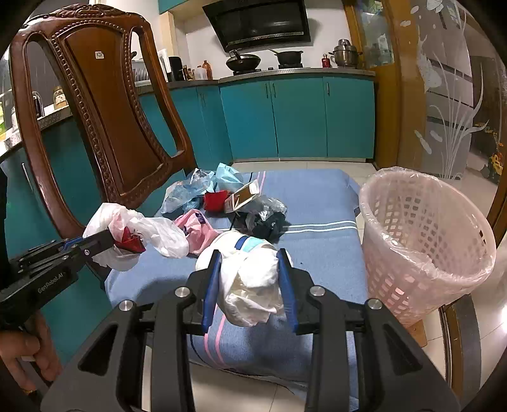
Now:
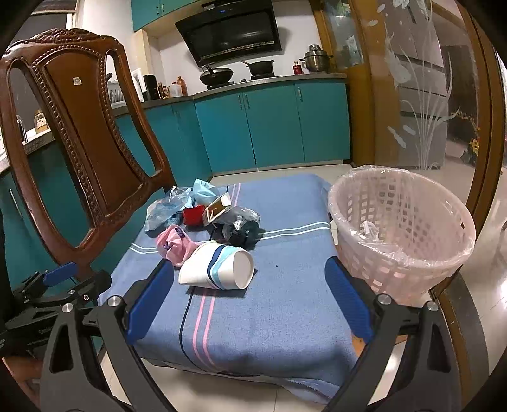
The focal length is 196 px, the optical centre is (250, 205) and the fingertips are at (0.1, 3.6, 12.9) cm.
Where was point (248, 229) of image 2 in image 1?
[274, 221]
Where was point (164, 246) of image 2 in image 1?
[182, 231]
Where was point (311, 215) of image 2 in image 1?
[339, 213]
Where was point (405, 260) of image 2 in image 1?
[434, 273]
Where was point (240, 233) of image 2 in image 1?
[265, 225]
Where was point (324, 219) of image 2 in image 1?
[351, 218]
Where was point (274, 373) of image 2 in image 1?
[284, 376]
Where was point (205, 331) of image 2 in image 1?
[219, 327]
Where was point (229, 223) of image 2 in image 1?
[254, 213]
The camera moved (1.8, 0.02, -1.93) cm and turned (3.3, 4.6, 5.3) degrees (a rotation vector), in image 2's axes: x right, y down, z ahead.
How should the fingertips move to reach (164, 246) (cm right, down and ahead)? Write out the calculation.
Match in image 1: (182, 231)
Lens distortion: small
Corrected for the turn = (182, 231) rotated by (-3.3, -4.6, -5.3) degrees = (166, 251)
Shift in y = 251 − 246 = 5 px, too small to triangulate
Depth ≈ 28.8 cm
Right of the camera ≈ -13.9 cm
Down from the camera ≈ 6.5 cm
Offset = (right, down, depth) − fingertips = (-13.9, 6.5, 28.8) − (0.1, 3.6, 12.9) = (-14.0, 2.9, 15.9) cm
Would the fingertips close on that exact spot? no
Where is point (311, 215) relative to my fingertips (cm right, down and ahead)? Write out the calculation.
Match in image 1: (339, 213)
Lens distortion: too large to triangulate
Depth ≈ 34.5 cm
Right of the camera ≈ 11.2 cm
Down from the camera ≈ 1.8 cm
Offset = (right, down, depth) − fingertips = (11.2, 1.8, 34.5) − (0.1, 3.6, 12.9) = (11.1, -1.8, 21.6) cm
Would the fingertips close on that exact spot? no
